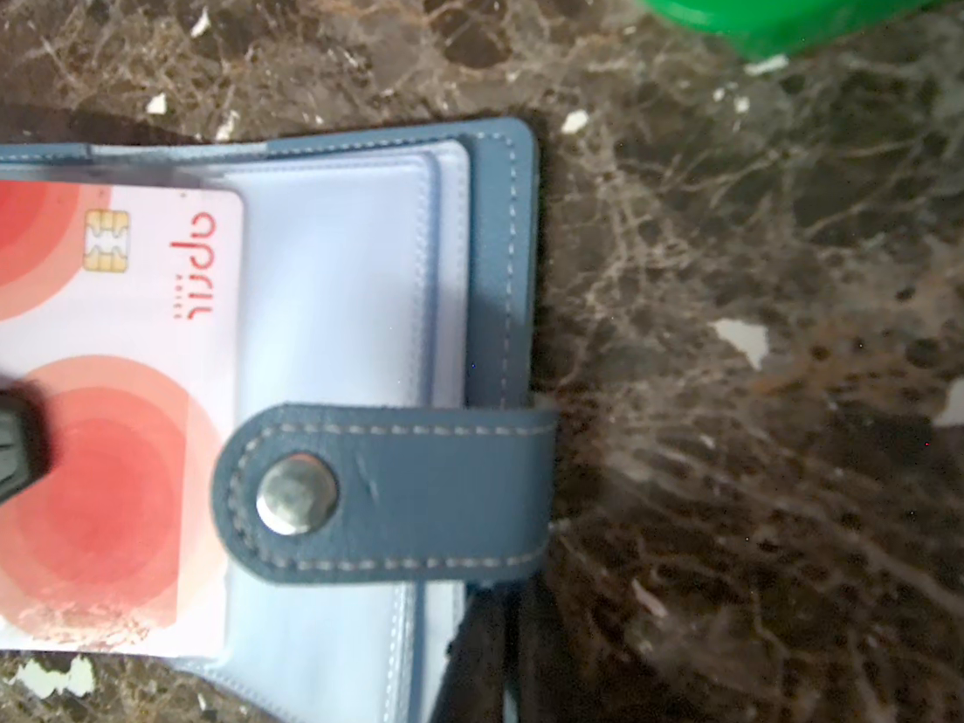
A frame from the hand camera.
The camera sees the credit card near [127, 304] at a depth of 11 cm.
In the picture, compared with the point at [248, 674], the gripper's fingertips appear higher.
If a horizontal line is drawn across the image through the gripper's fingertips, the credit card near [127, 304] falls above it.
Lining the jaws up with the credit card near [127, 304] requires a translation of 7 cm left and 3 cm up.
